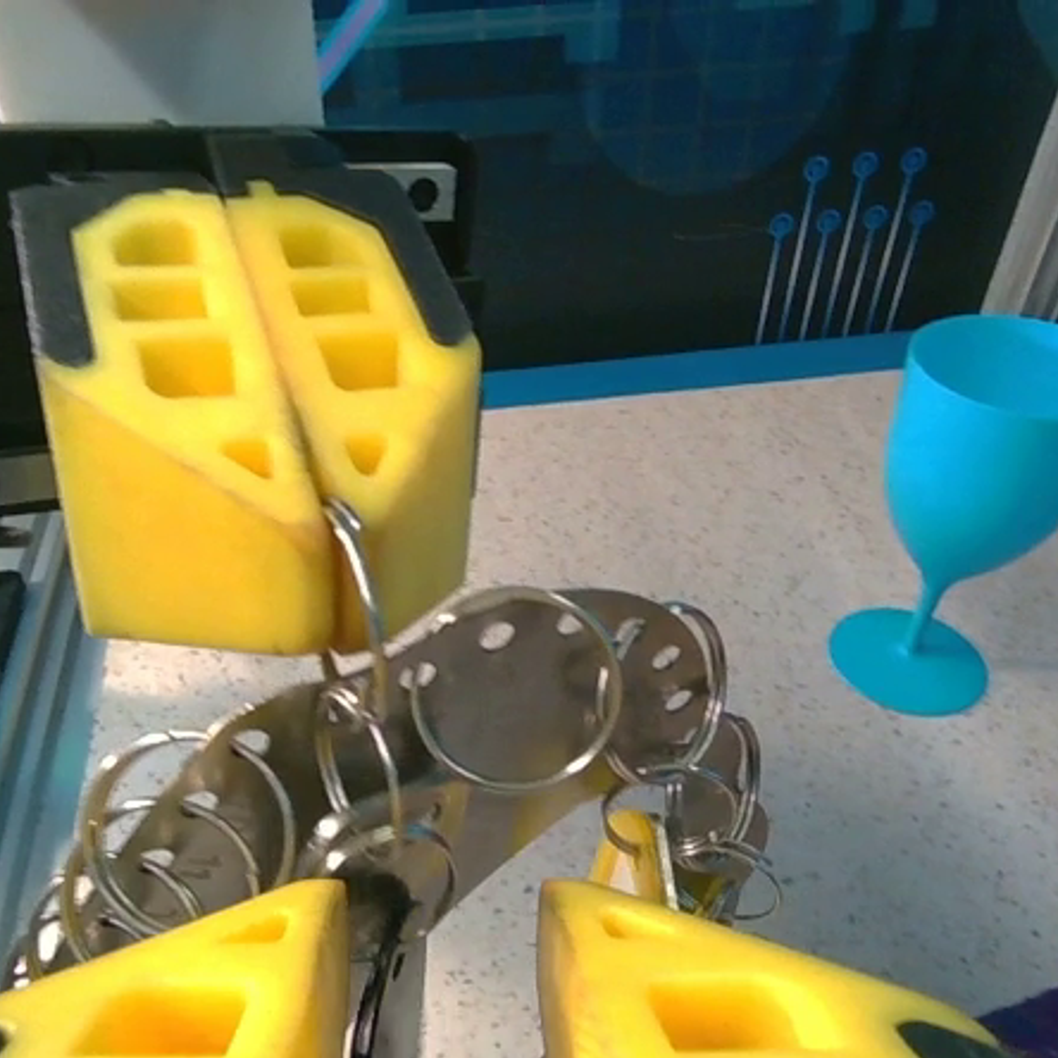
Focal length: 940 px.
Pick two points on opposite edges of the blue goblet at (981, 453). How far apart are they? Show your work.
True span ≈ 18.1 cm
Edge pixels: (854, 684), (1052, 325)
Apparent span = sqrt((1052 - 854)^2 + (684 - 325)^2) = 410 px
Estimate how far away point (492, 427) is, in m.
0.66
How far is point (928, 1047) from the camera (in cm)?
6.1
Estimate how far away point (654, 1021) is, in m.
0.07
